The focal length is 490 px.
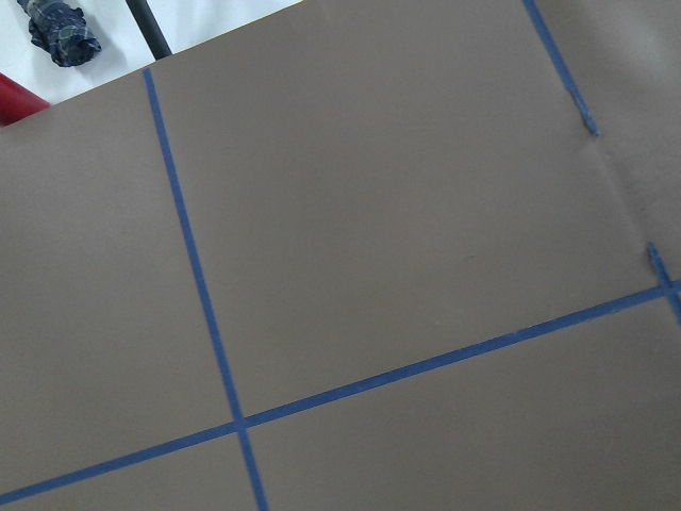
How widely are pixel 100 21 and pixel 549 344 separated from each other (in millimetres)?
708

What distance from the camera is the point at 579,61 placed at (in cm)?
46.7

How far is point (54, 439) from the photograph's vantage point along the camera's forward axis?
50.1 centimetres

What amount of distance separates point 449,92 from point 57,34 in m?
0.542

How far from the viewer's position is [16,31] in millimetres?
715

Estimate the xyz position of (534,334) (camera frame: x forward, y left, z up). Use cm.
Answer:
(43.4, -17.0, -6.7)

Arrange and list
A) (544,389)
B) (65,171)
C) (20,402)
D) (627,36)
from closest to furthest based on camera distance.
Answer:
(544,389)
(627,36)
(20,402)
(65,171)

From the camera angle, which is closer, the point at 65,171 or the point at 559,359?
the point at 559,359

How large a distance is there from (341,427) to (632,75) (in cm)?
42.1

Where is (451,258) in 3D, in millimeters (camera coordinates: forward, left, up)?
(458, -102, 0)

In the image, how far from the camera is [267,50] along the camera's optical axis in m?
0.532

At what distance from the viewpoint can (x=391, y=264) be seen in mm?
467

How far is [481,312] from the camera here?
445 millimetres

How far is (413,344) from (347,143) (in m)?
0.208

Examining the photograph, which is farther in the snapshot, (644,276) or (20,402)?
(20,402)

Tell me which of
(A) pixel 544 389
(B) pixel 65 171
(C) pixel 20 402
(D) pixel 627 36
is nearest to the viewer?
(A) pixel 544 389

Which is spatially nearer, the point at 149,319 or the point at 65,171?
the point at 149,319

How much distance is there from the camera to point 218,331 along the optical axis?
1.600 feet

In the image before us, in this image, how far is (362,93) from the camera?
0.503 meters

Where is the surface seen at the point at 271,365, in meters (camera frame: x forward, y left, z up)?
(0.472, 0.066, -0.102)

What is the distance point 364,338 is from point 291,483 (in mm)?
148

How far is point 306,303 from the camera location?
476 mm

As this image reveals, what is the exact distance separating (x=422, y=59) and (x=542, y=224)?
202mm
